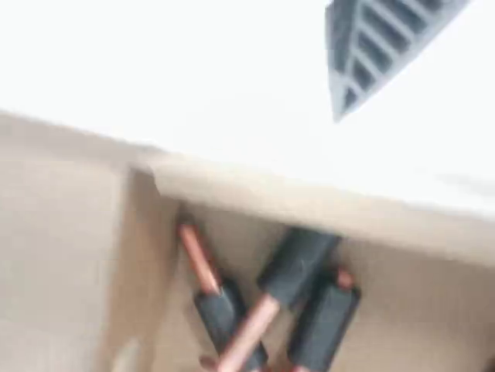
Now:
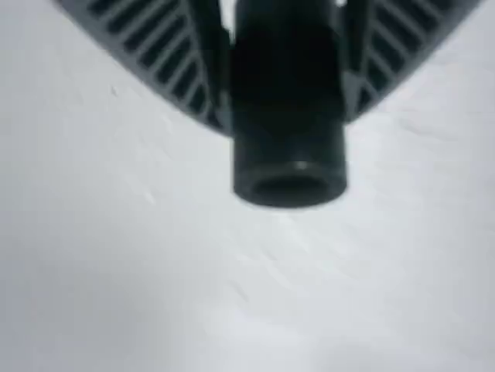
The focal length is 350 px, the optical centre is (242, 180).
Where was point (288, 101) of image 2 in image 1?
moved
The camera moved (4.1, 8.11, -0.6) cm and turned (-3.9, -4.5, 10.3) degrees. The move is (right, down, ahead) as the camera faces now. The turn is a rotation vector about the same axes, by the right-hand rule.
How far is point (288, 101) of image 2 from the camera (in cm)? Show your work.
In image 1: it moved, so can't triangulate
Depth by eye ~ 7.4 cm
